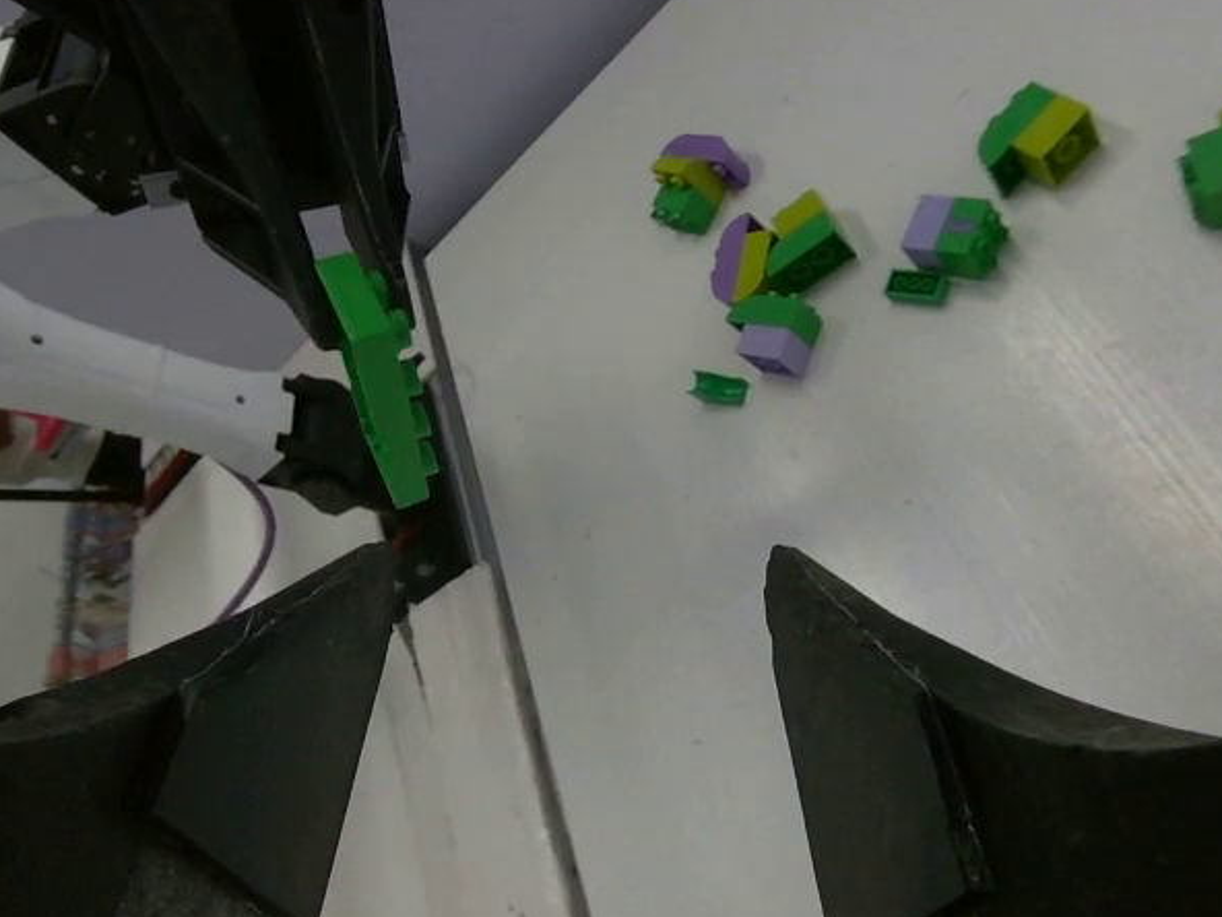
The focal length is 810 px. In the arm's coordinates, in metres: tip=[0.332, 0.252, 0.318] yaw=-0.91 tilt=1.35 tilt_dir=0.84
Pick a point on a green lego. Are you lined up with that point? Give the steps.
Green lego: pixel (376, 331)
Spot straight below the gripper: (1018, 710)
Offset right in the picture ≈ -0.047 m
Offset up in the picture ≈ 0.059 m
Picture right, in the arm's axes = (cos(yaw), sin(yaw)) = (cos(-0.91), sin(-0.91)) = (0.614, -0.790)
Picture up, in the arm's axes = (-sin(yaw), cos(yaw)) = (0.790, 0.614)
Move = offset right * picture right + offset up * picture up = -0.047 * (0.614, -0.790) + 0.059 * (0.790, 0.614) = (0.018, 0.073) m
New position = tip + move = (0.332, 0.252) + (0.018, 0.073) = (0.350, 0.325) m
Distance to move = sqrt(0.018^2 + 0.073^2) = 0.075 m
Lined up (within 0.02 m)? 0.075 >= 0.02, so no
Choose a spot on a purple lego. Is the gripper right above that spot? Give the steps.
Purple lego: pixel (931, 211)
Spot straight below the gripper: (1018, 710)
Offset right in the picture ≈ 0.013 m (as if seen from straight overhead; perspective puts the point's pixel left of the landing spot)
Offset up in the picture ≈ 0.251 m
Picture right, in the arm's axes = (cos(yaw), sin(yaw)) = (cos(-0.91), sin(-0.91)) = (0.614, -0.790)
Picture up, in the arm's axes = (-sin(yaw), cos(yaw)) = (0.790, 0.614)
Move = offset right * picture right + offset up * picture up = 0.013 * (0.614, -0.790) + 0.251 * (0.790, 0.614) = (0.206, 0.144) m
New position = tip + move = (0.332, 0.252) + (0.206, 0.144) = (0.538, 0.396) m
Distance to move = sqrt(0.206^2 + 0.144^2) = 0.251 m
Lined up (within 0.02 m)? 0.251 >= 0.02, so no
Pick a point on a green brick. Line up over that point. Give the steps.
Green brick: pixel (917, 288)
Spot straight below the gripper: (1018, 710)
Offset right in the picture ≈ -0.007 m
Offset up in the picture ≈ 0.224 m
Picture right, in the arm's axes = (cos(yaw), sin(yaw)) = (cos(-0.91), sin(-0.91)) = (0.614, -0.790)
Picture up, in the arm's axes = (-sin(yaw), cos(yaw)) = (0.790, 0.614)
Move = offset right * picture right + offset up * picture up = -0.007 * (0.614, -0.790) + 0.224 * (0.790, 0.614) = (0.173, 0.143) m
New position = tip + move = (0.332, 0.252) + (0.173, 0.143) = (0.505, 0.395) m
Distance to move = sqrt(0.173^2 + 0.143^2) = 0.224 m
Lined up to begin with (within 0.02 m)? 0.224 >= 0.02, so no
